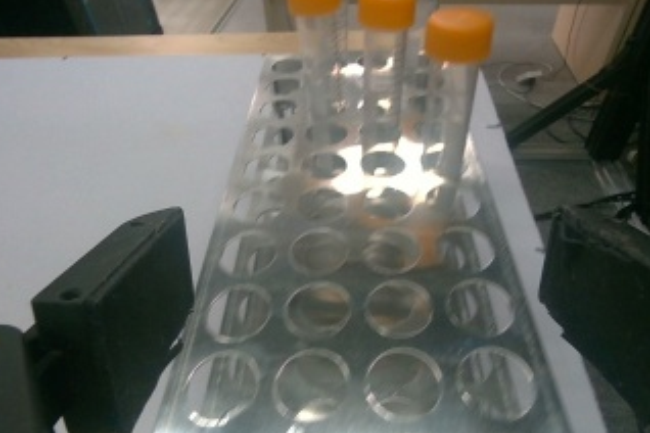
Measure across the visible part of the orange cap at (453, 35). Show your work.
True size ≈ 2.1 cm
Endpoints: (426, 35), (491, 35)
Size in pixels = 491 - 426 = 65 px
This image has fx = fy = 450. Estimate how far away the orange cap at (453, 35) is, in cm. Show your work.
Distance = focal length * true size / size in pixels = 450 * 2.1 / 65 = 14.5 cm
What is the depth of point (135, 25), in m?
1.804
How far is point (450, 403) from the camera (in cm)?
11.1
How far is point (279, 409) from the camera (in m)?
0.111
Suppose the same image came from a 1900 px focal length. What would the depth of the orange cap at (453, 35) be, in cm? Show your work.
Distance = focal length * true size / size in pixels = 1900 * 2.1 / 65 = 61.4 cm
